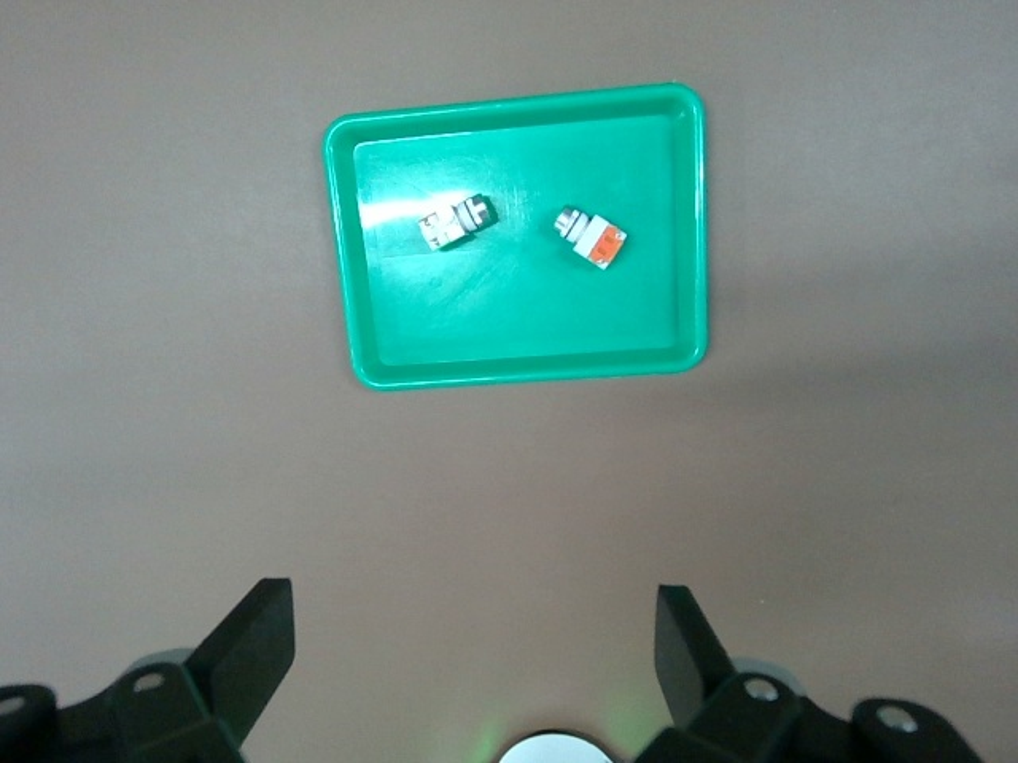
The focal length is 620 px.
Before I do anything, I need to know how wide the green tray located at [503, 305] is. 33.3 cm
